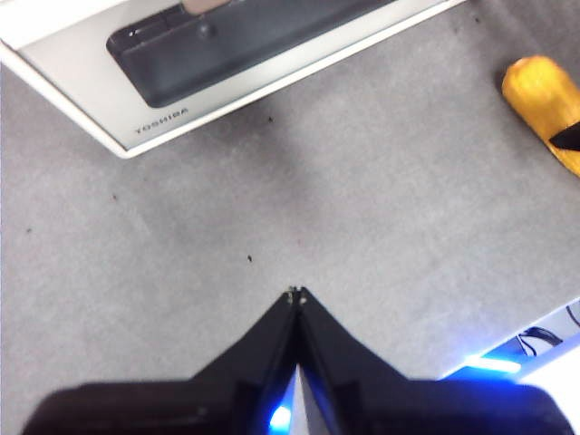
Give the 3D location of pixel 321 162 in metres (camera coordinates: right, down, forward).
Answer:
(0.021, -0.049, 0.359)

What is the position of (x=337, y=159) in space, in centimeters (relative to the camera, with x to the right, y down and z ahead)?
(3.6, -5.1, 36.0)

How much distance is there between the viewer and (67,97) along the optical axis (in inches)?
9.04

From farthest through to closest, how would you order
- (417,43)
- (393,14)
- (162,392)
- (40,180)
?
(417,43)
(40,180)
(393,14)
(162,392)

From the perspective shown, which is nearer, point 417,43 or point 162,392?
point 162,392

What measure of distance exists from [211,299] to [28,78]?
0.654 feet

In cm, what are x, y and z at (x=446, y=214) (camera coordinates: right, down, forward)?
(12.7, -0.3, 35.2)

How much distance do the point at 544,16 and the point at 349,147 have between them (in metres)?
0.23

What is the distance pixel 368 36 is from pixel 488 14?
139 millimetres

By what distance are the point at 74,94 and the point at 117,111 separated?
35mm

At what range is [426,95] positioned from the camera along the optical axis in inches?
14.71

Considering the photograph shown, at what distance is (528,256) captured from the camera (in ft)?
1.13

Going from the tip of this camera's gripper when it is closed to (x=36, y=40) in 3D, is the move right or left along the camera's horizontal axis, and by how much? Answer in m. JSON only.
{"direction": "left", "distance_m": 0.116}

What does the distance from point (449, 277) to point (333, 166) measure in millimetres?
135

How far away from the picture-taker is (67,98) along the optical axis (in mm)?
230

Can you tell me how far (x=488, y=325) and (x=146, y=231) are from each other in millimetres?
291

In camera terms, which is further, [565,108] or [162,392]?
[565,108]

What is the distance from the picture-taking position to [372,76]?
14.82 inches

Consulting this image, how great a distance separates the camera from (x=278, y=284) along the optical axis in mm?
338

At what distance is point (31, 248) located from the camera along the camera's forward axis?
13.39 inches

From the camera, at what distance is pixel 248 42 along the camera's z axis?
26.6cm

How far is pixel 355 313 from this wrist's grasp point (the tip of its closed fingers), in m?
0.22

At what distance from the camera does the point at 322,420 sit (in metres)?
0.09

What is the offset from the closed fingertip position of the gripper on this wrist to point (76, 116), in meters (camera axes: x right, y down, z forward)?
(-0.134, -0.091, 0.126)

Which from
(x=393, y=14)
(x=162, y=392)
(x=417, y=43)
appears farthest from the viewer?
(x=417, y=43)

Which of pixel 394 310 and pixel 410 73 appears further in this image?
pixel 410 73

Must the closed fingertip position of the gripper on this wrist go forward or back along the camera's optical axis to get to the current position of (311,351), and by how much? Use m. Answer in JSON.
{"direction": "back", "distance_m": 0.029}
